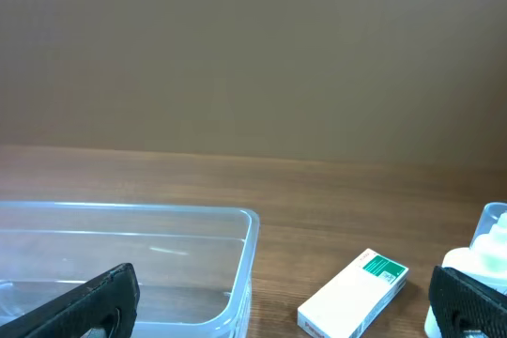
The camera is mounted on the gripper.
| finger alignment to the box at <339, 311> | 42 millimetres to the right, 161 millimetres down |
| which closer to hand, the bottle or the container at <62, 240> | the bottle |
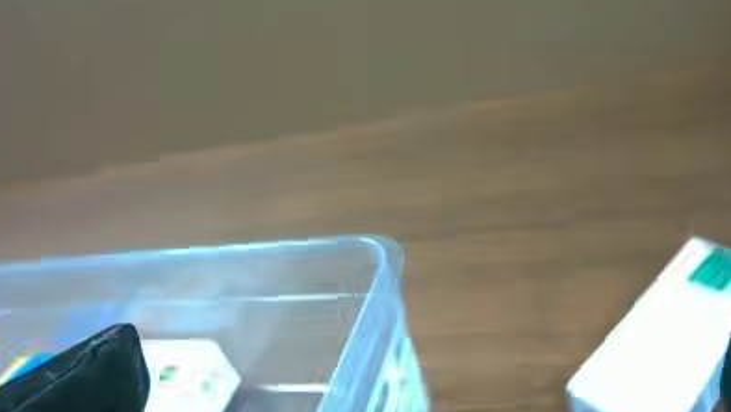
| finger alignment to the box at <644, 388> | 84 millimetres to the right, 138 millimetres down |
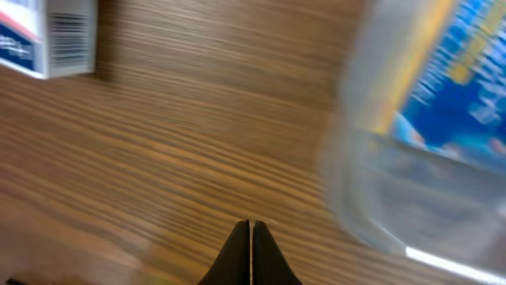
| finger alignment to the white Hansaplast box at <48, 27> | 104 millimetres to the left, 68 millimetres up |
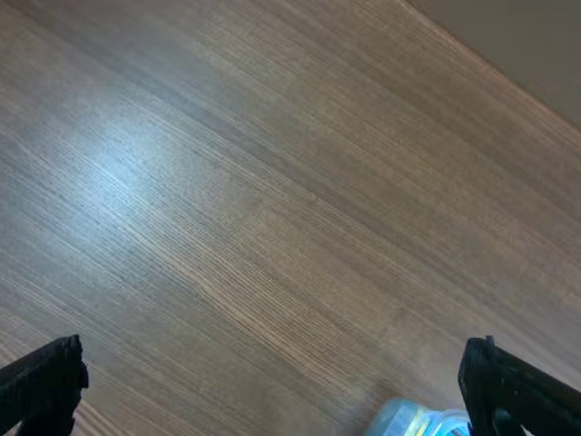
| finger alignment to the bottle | 114 millimetres to the right, 231 millimetres down |
